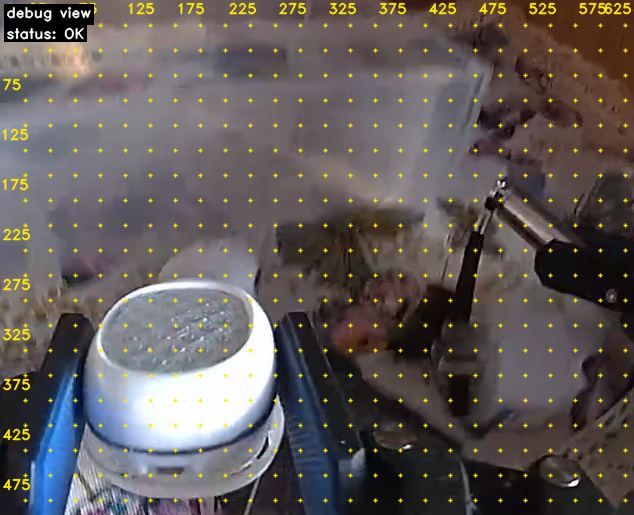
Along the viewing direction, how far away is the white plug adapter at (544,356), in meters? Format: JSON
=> {"estimate_m": 0.224}
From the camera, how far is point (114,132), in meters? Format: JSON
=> {"estimate_m": 0.174}
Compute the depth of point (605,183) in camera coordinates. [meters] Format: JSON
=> {"estimate_m": 0.313}
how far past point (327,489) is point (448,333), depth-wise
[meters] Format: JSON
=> {"estimate_m": 0.142}
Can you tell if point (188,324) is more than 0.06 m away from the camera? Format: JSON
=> {"estimate": true}
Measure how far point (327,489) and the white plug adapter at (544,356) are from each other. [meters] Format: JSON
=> {"estimate_m": 0.178}
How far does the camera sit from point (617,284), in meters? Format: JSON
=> {"estimate_m": 0.179}
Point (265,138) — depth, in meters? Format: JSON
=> {"estimate_m": 0.212}
